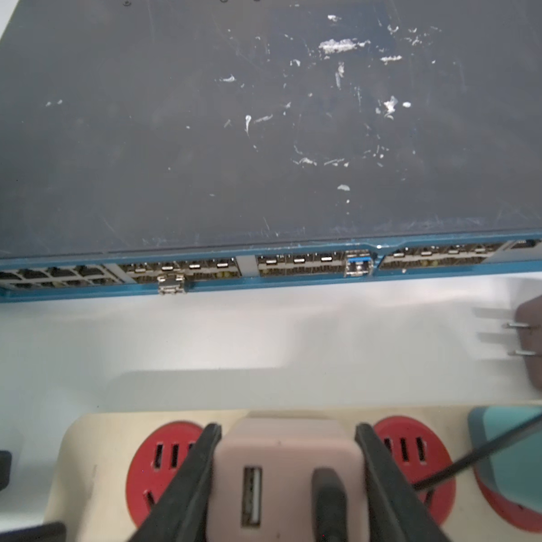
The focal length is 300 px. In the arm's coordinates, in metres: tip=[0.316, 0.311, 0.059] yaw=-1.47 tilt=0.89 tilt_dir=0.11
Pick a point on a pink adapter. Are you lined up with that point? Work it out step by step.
Pink adapter: at (285, 469)
Where the gripper would land if lowered vertically: (288, 440)
Offset right in the picture ≈ -0.001 m
Offset up in the picture ≈ -0.005 m
Picture right, in the arm's axes = (cos(yaw), sin(yaw)) = (cos(-1.47), sin(-1.47)) = (0.101, -0.995)
Picture up, in the arm's axes = (-sin(yaw), cos(yaw)) = (0.995, 0.101)
Move = offset right * picture right + offset up * picture up = -0.001 * (0.101, -0.995) + (-0.005) * (0.995, 0.101) = (-0.005, 0.000) m
New position = tip + move = (0.316, 0.311) + (-0.005, 0.000) = (0.311, 0.311) m
Distance to move = sqrt((-0.005)^2 + 0.000^2) = 0.005 m
Lined up (within 0.02 m)? 0.005 < 0.02, so yes
